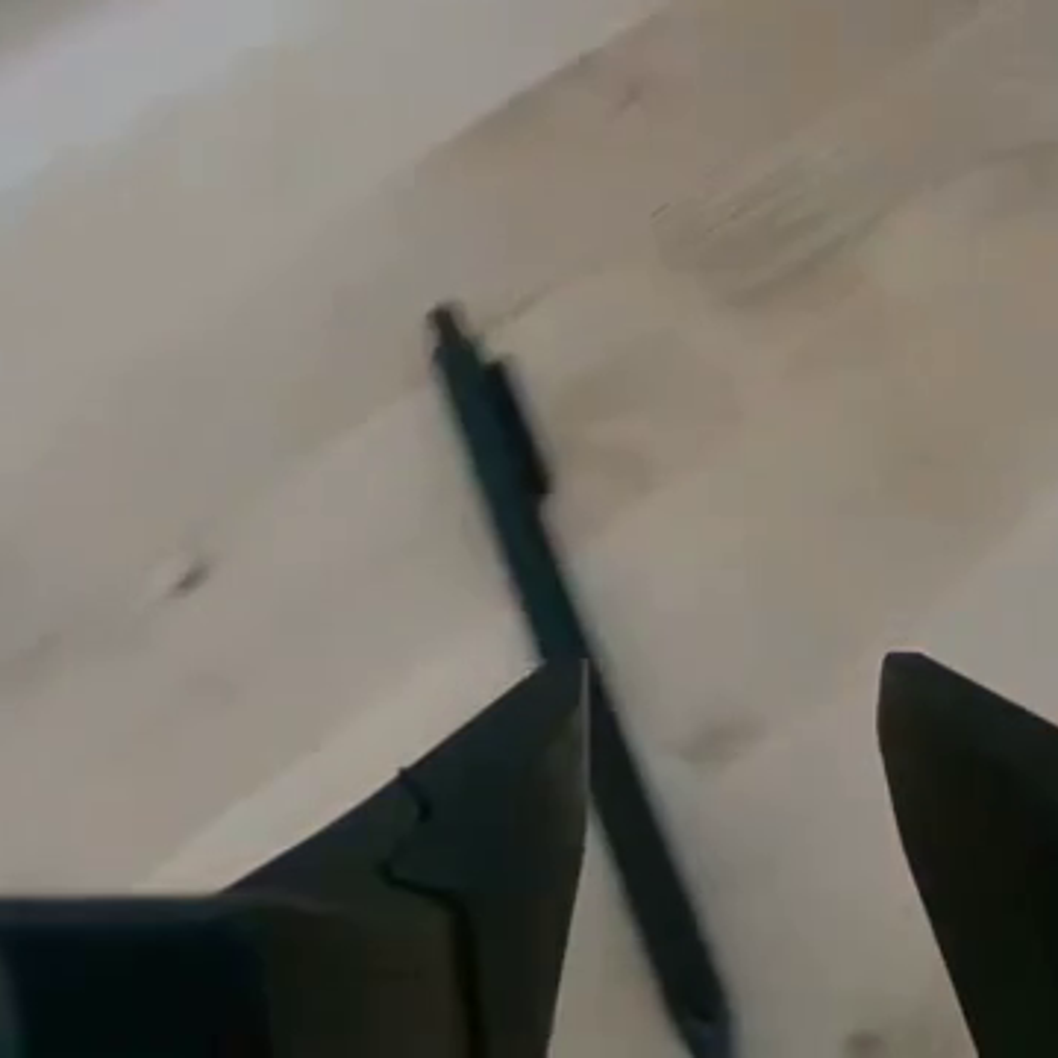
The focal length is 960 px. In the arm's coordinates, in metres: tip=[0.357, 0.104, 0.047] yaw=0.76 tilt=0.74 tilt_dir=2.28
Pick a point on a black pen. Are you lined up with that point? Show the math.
Black pen: pixel (565, 630)
Going straight down, the gripper lands at: (704, 776)
Error right in the image ≈ -0.024 m
Error up in the image ≈ 0.026 m
Image right, in the arm's axes = (cos(yaw), sin(yaw)) = (cos(0.76), sin(0.76)) = (0.725, 0.689)
Image up, in the arm's axes = (-sin(yaw), cos(yaw)) = (-0.689, 0.725)
Move = error right × image right + error up × image up = -0.024 × (0.725, 0.689) + 0.026 × (-0.689, 0.725) = (-0.035, 0.002) m
Goal = tip + move = (0.357, 0.104) + (-0.035, 0.002) = (0.322, 0.106) m
Distance to move = √((-0.035)² + 0.002²) = 0.035 m
Lined up (within 0.02 m)? 0.035 ≥ 0.02, so no
